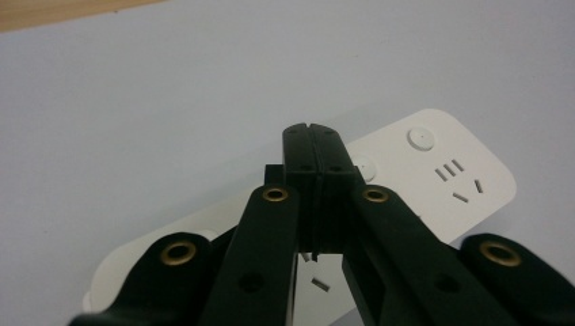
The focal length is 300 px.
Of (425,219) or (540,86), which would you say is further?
(540,86)

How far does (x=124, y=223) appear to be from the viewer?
15.8 cm

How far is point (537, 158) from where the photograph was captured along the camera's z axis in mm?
206

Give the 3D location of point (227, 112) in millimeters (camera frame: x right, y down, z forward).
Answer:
(-42, -36, 206)

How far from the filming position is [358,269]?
7.5 centimetres

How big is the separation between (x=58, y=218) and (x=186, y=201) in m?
0.067

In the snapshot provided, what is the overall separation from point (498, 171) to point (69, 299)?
223 mm

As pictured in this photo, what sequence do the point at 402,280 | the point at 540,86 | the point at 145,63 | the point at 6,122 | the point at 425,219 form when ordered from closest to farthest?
1. the point at 402,280
2. the point at 425,219
3. the point at 6,122
4. the point at 145,63
5. the point at 540,86

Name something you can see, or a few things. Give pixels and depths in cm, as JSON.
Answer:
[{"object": "white power strip", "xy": [433, 169], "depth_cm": 15.3}]

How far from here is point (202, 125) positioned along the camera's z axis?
0.650 ft

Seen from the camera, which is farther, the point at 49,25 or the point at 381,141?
the point at 49,25

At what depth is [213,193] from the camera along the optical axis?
0.562ft

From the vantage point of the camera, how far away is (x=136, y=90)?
0.210m

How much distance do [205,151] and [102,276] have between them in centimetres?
9.2

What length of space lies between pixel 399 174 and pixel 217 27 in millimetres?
203

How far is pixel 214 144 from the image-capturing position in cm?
19.0

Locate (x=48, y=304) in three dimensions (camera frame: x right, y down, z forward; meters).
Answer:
(-0.111, 0.065, 0.135)

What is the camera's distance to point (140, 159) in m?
0.180
